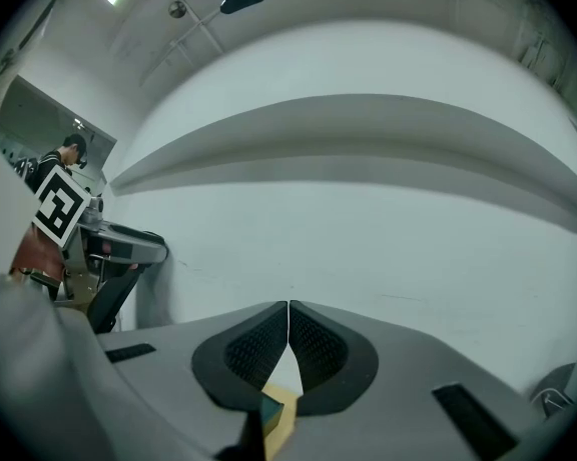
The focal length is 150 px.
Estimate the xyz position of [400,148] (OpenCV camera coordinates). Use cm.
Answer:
(32.9, -24.1, 35.1)

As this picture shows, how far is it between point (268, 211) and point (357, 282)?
0.308m

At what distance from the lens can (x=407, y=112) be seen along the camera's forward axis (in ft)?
0.824

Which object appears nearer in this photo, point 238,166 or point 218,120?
point 218,120

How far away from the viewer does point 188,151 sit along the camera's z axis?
59.2 cm

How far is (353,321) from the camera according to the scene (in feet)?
0.248

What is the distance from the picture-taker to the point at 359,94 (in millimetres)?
254

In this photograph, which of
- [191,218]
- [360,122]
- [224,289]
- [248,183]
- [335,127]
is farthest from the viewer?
[191,218]

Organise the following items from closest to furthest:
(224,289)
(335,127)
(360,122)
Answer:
1. (360,122)
2. (335,127)
3. (224,289)

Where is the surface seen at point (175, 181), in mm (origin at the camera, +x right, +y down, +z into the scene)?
(-622, -267, 700)

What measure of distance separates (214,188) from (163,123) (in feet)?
2.432

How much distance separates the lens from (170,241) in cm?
59.3

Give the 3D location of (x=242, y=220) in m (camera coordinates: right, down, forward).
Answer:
(-0.147, -0.032, 0.474)

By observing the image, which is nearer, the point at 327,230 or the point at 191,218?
the point at 327,230

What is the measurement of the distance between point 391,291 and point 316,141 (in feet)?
1.576

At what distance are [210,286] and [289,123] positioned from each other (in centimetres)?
57.4

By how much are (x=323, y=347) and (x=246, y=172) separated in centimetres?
55.2

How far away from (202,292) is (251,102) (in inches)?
24.86

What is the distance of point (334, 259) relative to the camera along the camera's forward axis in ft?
1.171

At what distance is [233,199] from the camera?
0.509 meters

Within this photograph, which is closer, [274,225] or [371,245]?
[371,245]

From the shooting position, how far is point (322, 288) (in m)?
0.350

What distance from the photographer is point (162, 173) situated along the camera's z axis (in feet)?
2.638
